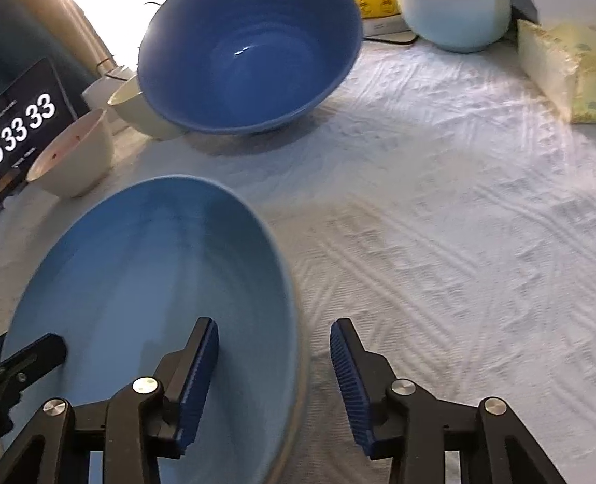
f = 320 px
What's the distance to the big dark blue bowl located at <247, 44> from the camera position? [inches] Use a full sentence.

The distance between the lens and the big dark blue bowl located at <247, 44> is 10.1 inches.

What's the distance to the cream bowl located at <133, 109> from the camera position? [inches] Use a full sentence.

The distance between the lens and the cream bowl located at <133, 109> is 9.9 inches.

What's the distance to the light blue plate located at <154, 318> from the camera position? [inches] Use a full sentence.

The distance between the lens and the light blue plate located at <154, 318> is 6.1 inches.

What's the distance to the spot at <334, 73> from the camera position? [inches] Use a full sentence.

The distance between the lens and the spot at <334, 73> is 7.7 inches.

